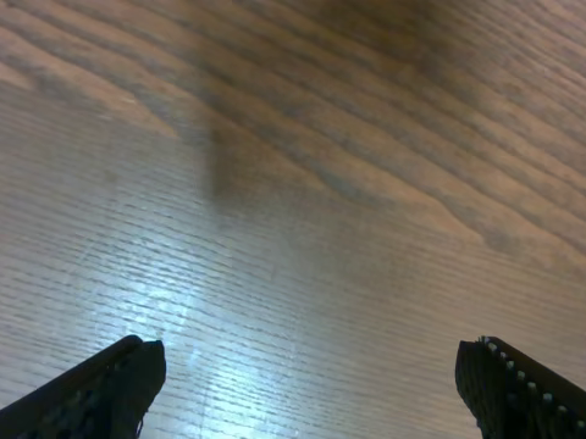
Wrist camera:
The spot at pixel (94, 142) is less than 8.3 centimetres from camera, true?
Nope.
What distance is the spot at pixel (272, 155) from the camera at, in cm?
18.4
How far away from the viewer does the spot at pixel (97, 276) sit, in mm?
185
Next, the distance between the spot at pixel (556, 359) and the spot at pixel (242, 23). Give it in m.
0.247
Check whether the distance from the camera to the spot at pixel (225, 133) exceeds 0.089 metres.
Yep.
